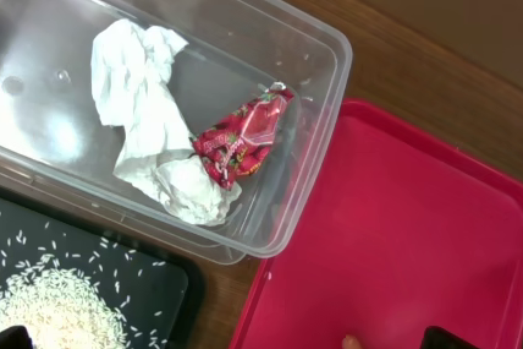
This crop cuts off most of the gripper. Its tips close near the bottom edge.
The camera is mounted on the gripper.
the white tissue seen at [135, 52] side relative to gripper (left/right): left
the red tray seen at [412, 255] side relative to gripper (left/right): right
up/down move to align with the white tissue seen at [135, 52] (tool frame): up 0.042 m
the red wrapper left/right from fingers: right 0.003 m
